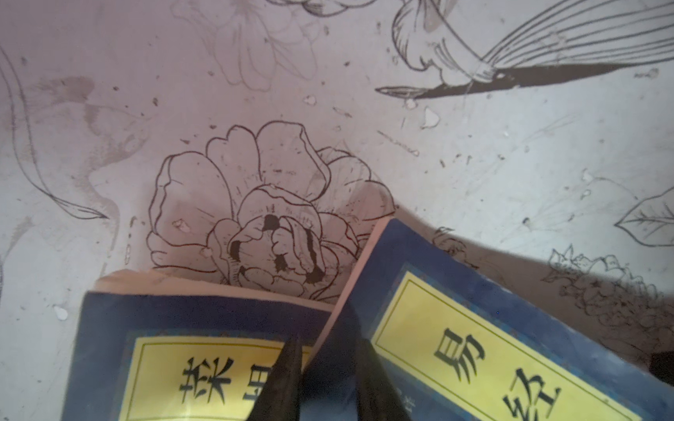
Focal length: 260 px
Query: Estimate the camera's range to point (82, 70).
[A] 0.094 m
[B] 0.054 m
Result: A
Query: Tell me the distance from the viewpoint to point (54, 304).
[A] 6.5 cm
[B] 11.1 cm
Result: B
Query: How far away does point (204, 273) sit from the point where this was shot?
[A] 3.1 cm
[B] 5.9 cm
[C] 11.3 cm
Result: C
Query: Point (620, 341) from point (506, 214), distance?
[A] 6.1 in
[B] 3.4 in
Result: B
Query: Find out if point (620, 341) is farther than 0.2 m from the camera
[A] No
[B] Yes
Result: A
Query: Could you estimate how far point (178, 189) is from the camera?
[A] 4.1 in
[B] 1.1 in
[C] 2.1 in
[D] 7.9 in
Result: A
